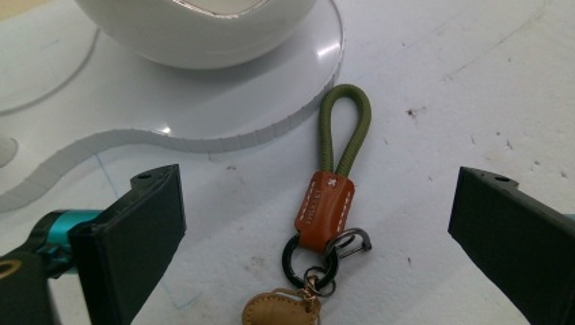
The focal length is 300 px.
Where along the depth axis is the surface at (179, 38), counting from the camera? It's about 130 millimeters away.
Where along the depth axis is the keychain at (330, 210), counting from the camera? It's about 145 millimeters away.
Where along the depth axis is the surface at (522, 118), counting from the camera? It's about 181 millimeters away.
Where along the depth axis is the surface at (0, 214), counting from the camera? It's about 162 millimeters away.
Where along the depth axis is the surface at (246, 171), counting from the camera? It's about 170 millimeters away.
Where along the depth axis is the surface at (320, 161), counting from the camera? It's about 165 millimeters away.
